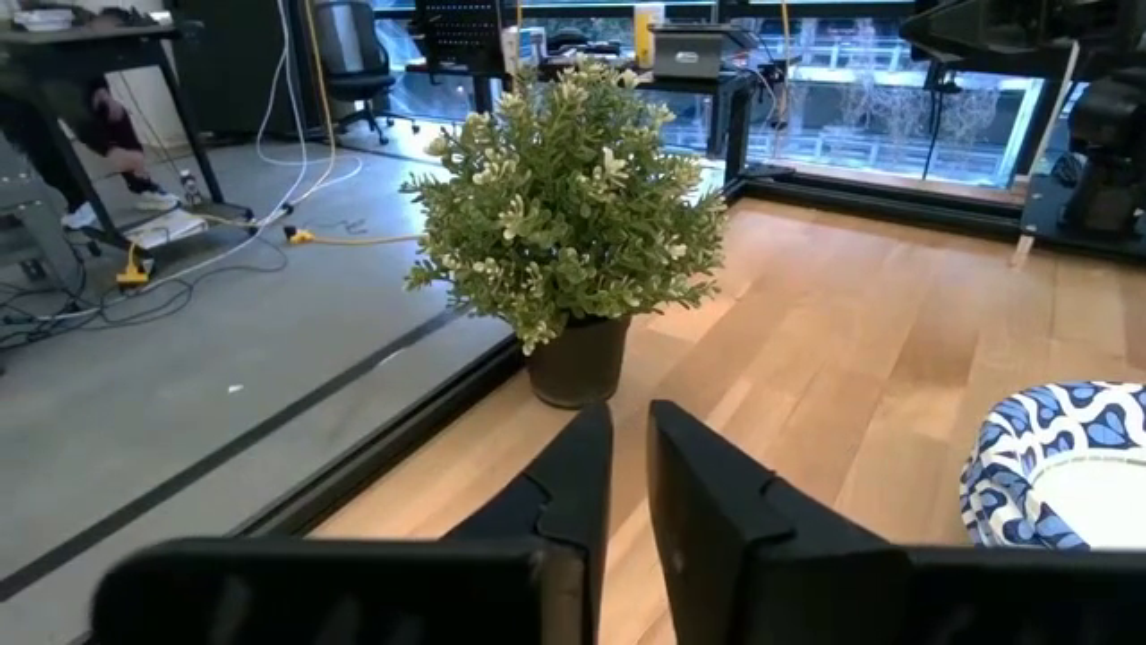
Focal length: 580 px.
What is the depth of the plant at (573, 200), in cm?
33.0
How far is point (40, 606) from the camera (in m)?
1.22
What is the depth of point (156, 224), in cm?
262.0
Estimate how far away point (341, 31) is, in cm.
357.8
